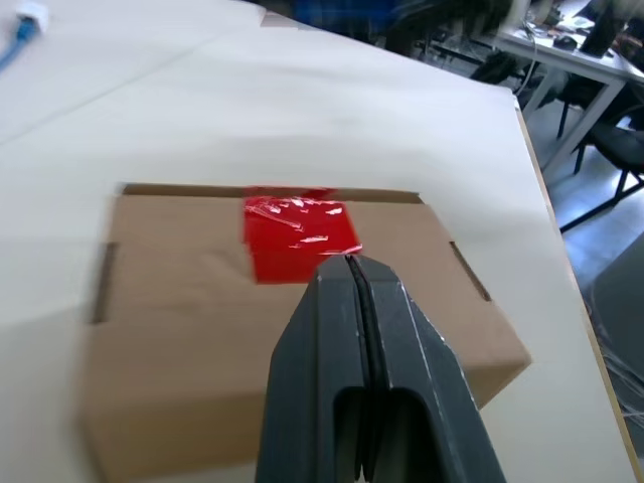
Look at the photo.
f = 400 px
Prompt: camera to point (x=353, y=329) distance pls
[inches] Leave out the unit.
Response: 2.6

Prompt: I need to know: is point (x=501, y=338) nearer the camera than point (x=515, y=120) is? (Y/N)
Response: Y

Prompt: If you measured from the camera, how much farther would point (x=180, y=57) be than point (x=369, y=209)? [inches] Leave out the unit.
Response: 9.6

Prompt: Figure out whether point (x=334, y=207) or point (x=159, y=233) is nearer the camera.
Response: point (x=159, y=233)

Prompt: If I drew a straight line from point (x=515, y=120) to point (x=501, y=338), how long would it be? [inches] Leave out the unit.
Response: 17.1

